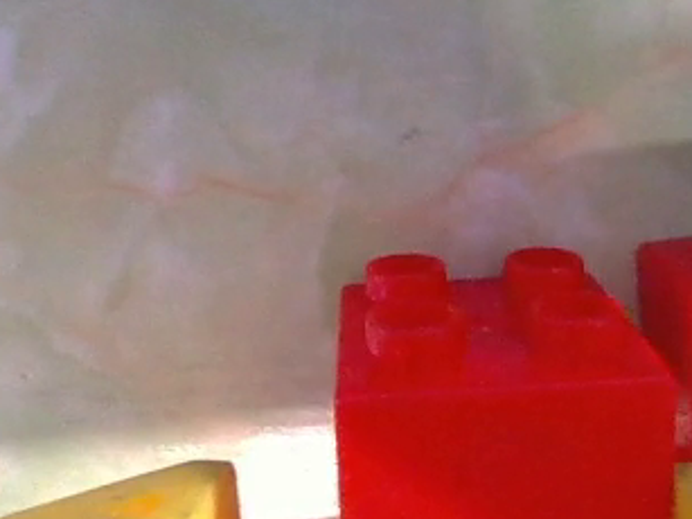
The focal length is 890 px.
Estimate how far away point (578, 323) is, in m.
0.09
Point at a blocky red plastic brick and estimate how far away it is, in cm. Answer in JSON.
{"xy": [503, 405], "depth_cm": 7.6}
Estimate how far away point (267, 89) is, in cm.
10.4
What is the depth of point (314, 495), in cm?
11.5
